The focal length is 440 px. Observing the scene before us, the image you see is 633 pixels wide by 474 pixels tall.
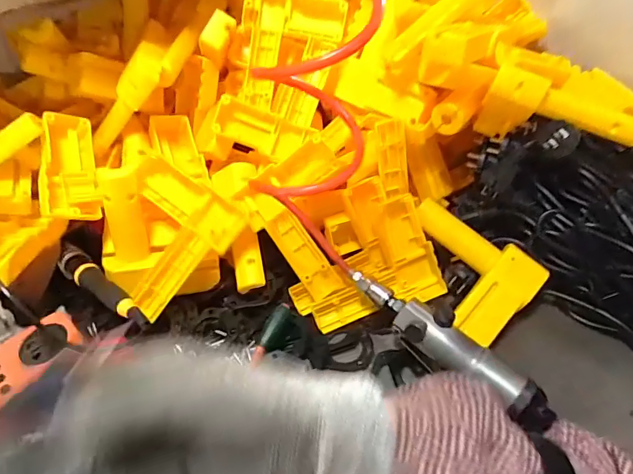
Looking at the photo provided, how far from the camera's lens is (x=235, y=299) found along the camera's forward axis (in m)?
0.467

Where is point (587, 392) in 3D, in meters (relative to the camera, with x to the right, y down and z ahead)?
(0.247, 0.142, 0.399)

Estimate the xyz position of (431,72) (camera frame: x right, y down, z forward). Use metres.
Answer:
(0.113, -0.162, 0.430)

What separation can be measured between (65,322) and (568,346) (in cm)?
48.1

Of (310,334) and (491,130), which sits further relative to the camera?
(491,130)

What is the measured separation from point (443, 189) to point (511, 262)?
5.53 inches

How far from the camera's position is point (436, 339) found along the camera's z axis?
1.295ft

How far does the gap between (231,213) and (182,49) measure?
7.63 inches

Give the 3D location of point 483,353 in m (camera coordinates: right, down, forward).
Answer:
(0.149, 0.104, 0.391)

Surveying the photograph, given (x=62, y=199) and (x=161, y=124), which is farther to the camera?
(x=161, y=124)

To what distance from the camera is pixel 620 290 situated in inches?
16.35

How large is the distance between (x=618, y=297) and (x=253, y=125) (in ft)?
1.360

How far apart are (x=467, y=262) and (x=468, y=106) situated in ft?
0.531

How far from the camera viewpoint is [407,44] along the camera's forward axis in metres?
0.462

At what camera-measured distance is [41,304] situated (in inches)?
17.91

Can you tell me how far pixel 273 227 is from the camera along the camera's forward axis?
1.501 feet

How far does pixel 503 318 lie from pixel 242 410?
30.4 centimetres

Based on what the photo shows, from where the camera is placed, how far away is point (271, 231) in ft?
1.487

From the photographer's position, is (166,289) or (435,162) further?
(435,162)

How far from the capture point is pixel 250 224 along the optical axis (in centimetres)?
46.1

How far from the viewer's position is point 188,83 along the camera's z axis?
0.539m
